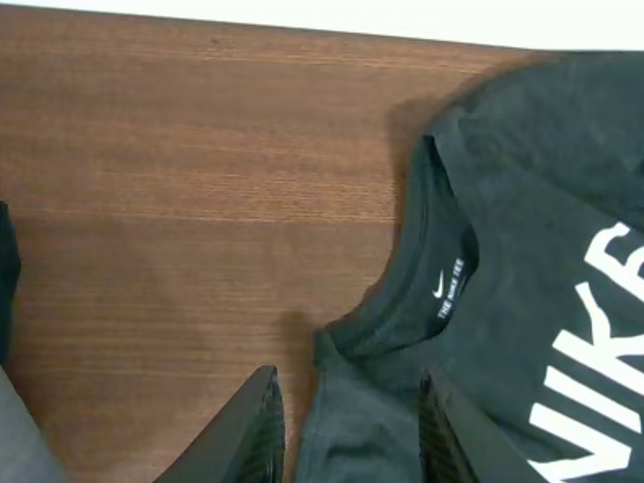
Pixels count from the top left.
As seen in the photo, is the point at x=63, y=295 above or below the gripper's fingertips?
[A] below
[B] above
B
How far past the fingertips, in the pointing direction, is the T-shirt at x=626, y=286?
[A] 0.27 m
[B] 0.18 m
A
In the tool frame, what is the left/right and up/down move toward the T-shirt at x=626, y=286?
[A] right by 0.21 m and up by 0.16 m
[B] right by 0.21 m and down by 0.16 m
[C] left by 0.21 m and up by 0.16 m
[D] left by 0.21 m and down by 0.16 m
B
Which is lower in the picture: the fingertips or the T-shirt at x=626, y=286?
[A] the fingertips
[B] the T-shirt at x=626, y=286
A
